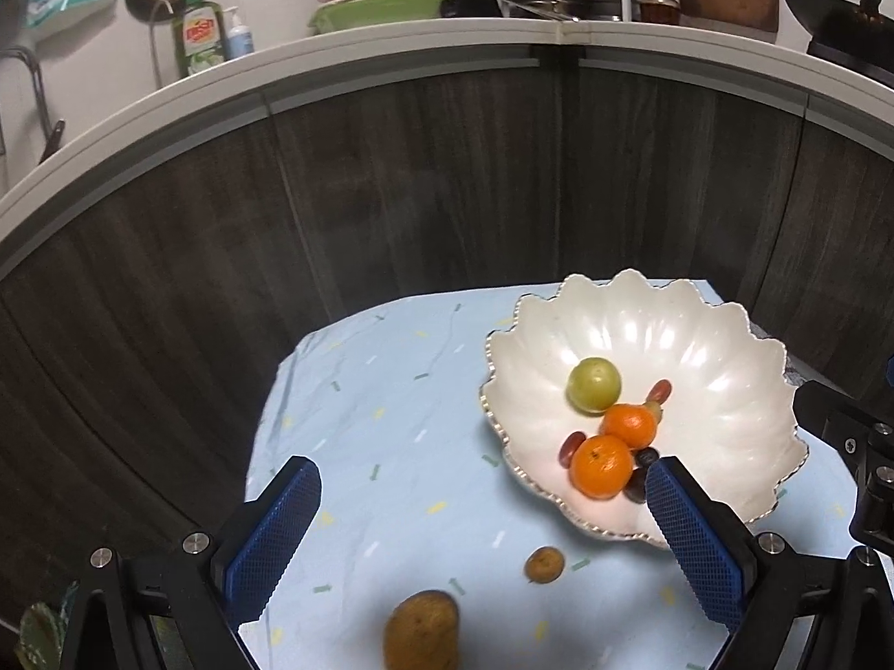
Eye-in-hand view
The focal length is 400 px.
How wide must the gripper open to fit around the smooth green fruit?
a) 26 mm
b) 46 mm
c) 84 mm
b) 46 mm
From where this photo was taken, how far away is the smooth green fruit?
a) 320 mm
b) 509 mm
a) 320 mm
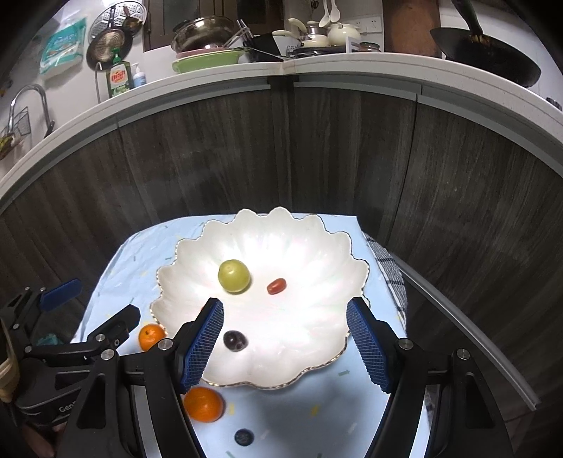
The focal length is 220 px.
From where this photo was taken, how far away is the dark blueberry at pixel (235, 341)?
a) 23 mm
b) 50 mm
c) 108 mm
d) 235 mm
d) 235 mm
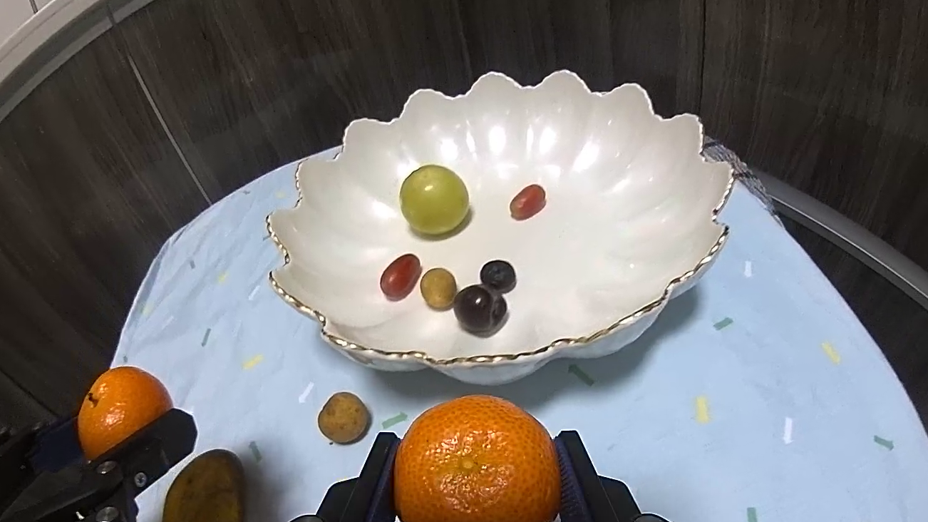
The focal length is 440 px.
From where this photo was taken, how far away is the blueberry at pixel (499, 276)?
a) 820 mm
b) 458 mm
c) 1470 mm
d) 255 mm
d) 255 mm
